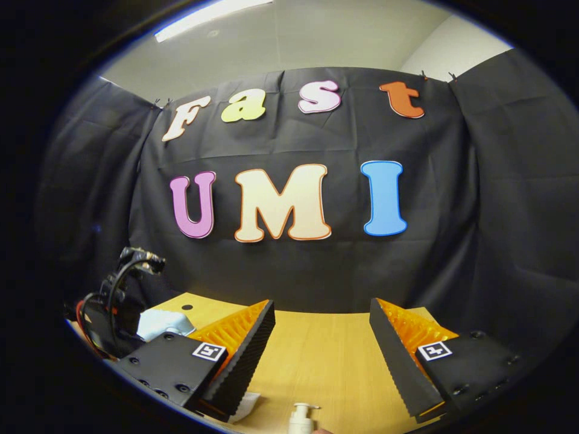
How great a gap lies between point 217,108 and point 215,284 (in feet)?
3.49

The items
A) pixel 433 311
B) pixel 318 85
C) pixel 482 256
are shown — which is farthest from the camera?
pixel 318 85

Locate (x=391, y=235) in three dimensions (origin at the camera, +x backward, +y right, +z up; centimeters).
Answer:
(-66.7, 39.0, -8.1)

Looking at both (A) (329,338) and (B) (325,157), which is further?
(B) (325,157)

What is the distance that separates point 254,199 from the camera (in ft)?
2.58

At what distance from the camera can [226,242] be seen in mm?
818

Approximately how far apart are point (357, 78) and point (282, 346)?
140.8cm

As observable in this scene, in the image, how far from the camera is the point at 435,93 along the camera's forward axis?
602 mm

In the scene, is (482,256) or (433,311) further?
(433,311)

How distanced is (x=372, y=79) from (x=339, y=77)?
0.588ft

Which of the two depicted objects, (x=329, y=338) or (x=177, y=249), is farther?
(x=177, y=249)

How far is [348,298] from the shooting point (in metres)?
0.71

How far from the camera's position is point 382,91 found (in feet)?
2.27

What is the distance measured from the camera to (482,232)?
1.688 feet

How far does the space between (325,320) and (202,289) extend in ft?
2.10

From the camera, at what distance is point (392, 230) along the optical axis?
2.182 feet

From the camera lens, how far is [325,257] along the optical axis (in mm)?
733

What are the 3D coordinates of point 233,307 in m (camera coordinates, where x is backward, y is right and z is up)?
(-0.787, -0.283, -0.471)

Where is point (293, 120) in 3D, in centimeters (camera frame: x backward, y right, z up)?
(-79.8, -0.1, 50.6)

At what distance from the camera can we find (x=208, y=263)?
84.9cm

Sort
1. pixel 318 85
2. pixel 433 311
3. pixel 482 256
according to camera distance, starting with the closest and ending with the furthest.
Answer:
pixel 482 256 < pixel 433 311 < pixel 318 85

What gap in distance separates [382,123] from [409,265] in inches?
27.88

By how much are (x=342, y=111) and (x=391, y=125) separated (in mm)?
236
